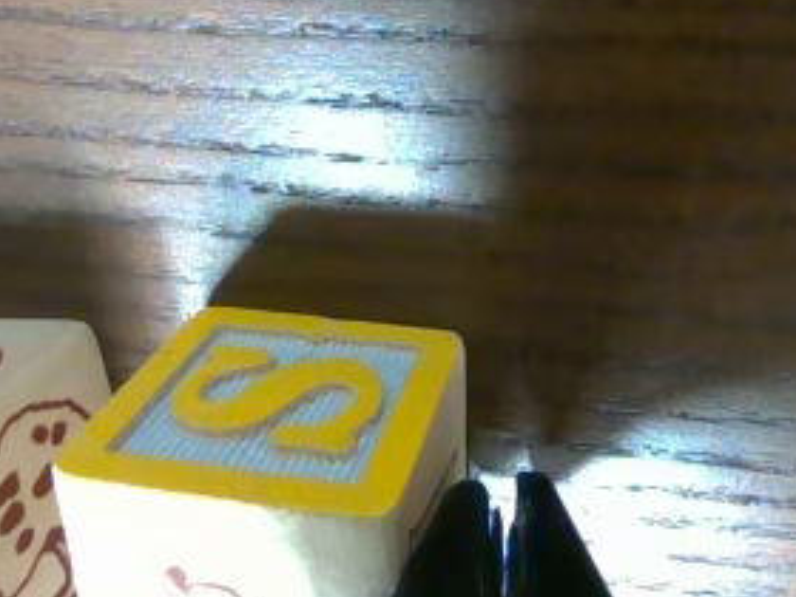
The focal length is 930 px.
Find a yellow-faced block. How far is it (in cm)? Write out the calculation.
Location: (257, 473)
Edge pixels: (66, 520), (425, 520)
Apparent span = 425 - 66 = 359 px
Physical span ≈ 3.1 cm
Distance from the camera = focal length · physical span / apparent span = 930 · 3.1 / 359 = 8.0 cm
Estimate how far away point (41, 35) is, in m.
0.093
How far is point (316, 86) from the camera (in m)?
0.091
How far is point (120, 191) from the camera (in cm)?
9.8
